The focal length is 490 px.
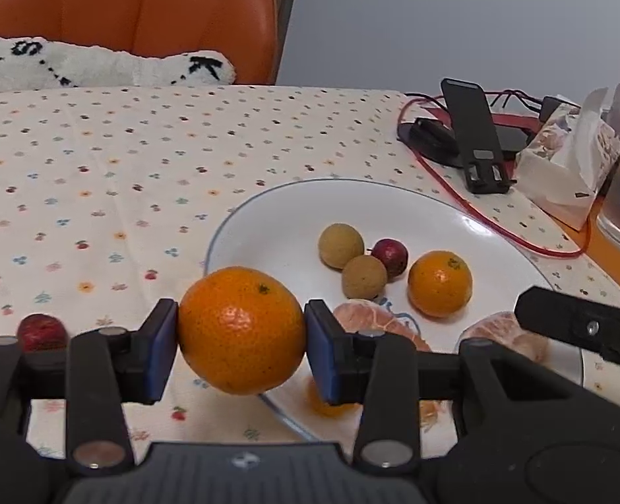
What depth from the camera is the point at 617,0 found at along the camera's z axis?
2.350 ft

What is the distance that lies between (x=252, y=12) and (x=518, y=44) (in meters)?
0.64

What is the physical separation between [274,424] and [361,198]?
0.16 metres

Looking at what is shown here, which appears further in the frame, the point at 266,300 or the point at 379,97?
the point at 379,97

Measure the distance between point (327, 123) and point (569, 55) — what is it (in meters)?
0.70

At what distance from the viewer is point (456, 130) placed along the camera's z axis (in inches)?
17.39

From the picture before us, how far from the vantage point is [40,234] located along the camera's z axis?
0.26 meters

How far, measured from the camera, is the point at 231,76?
2.161 ft

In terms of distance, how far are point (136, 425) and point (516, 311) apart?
0.534ft

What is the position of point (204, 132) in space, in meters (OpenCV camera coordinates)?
(-0.090, -0.102, 0.405)

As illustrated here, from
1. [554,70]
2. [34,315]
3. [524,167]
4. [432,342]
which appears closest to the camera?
[34,315]

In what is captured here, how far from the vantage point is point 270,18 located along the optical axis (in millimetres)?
651

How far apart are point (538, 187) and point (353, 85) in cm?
114.4

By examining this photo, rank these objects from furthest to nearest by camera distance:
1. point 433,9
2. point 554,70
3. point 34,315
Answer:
point 433,9
point 554,70
point 34,315

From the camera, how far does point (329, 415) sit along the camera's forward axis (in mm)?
207

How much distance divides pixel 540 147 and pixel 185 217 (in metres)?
0.36

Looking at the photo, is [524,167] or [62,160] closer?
[62,160]

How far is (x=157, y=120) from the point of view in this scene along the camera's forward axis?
0.40 metres

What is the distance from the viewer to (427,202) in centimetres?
32.0

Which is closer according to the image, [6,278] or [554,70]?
[6,278]

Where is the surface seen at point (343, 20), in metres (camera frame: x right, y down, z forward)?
(0.125, -0.747, 1.473)

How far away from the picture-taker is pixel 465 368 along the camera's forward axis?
94mm

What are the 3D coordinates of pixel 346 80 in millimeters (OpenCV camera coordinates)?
(126, -547, 1510)
